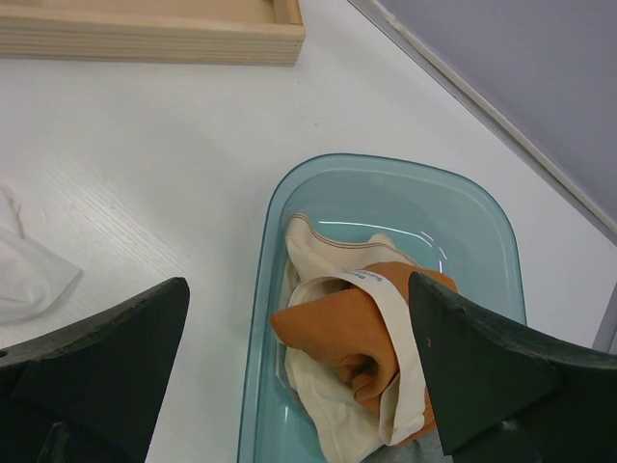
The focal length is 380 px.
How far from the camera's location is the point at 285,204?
1.135ft

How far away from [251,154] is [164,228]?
12.5 cm

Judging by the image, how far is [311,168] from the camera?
0.356m

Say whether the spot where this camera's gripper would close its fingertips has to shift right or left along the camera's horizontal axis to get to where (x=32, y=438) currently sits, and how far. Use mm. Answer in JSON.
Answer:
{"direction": "left", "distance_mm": 45}

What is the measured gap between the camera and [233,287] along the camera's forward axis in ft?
1.248

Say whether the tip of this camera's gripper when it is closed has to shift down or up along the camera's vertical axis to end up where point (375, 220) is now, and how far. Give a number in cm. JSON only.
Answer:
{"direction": "up", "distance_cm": 3.4}

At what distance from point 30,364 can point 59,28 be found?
0.414 metres

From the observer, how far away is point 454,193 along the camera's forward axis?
38.9 centimetres

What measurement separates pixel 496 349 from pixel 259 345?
249mm

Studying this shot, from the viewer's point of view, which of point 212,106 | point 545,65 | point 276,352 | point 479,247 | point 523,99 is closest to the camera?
point 276,352

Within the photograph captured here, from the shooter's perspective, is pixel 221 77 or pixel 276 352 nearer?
pixel 276 352

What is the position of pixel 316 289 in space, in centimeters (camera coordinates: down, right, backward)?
(4.5, 0.5, -30.7)

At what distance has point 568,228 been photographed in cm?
53.6

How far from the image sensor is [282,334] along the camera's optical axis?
0.278 m

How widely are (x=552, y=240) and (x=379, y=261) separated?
1.018 ft

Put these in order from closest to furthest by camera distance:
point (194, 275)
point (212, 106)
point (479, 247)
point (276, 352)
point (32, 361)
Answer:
point (32, 361)
point (276, 352)
point (194, 275)
point (479, 247)
point (212, 106)

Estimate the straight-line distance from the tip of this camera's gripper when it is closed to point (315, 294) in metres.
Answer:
0.161

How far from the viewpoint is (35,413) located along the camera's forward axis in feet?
0.224

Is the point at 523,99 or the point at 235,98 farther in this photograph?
the point at 523,99

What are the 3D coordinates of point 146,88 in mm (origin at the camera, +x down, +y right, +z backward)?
(-160, -180, -415)

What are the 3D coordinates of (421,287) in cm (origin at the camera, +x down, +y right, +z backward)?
(1.8, 3.8, -13.0)

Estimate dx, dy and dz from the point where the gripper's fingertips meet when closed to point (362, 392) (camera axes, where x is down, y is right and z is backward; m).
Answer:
(0.098, 0.044, -0.132)

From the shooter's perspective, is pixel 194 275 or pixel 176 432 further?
pixel 194 275

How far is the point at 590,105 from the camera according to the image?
0.488 m

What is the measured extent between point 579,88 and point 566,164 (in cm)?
12.3

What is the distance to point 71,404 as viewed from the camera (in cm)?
7.8

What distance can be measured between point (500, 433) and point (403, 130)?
46.7 centimetres
